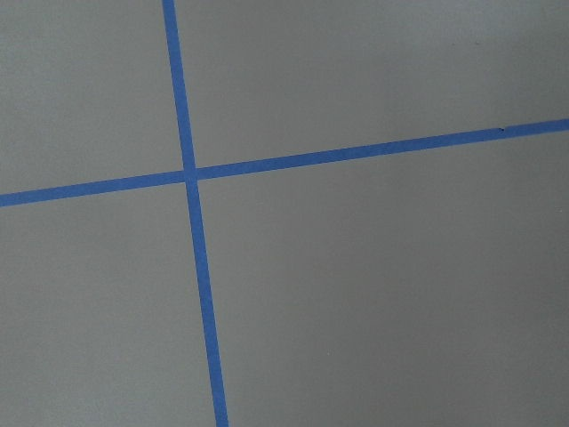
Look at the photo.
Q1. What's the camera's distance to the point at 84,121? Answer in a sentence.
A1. The range from the camera to the point at 84,121 is 34.5 centimetres.

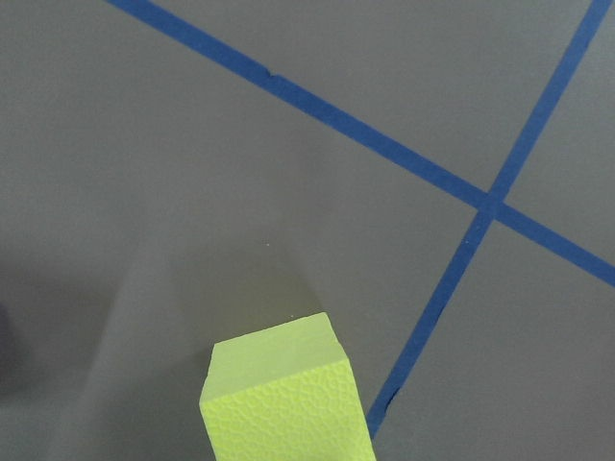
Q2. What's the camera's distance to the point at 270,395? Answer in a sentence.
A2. The range from the camera to the point at 270,395 is 16.5 centimetres.

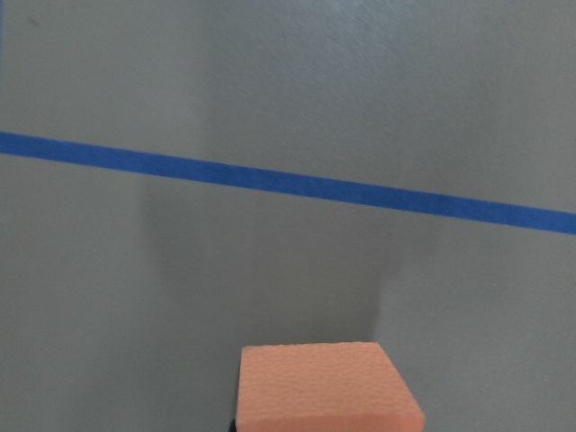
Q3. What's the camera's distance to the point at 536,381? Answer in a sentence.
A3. The range from the camera to the point at 536,381 is 20.1 centimetres.

